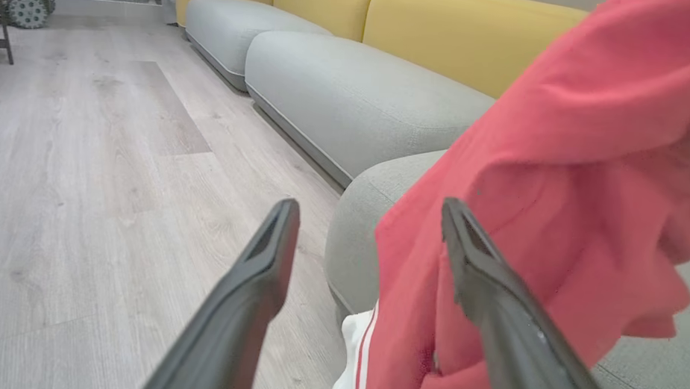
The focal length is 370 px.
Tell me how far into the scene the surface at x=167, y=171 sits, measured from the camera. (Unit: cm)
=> 114.7
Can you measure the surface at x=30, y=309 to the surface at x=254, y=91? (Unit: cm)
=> 112.9
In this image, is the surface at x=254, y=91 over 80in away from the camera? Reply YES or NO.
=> NO
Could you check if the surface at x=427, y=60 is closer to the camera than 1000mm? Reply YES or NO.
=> NO
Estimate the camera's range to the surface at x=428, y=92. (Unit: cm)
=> 106.1
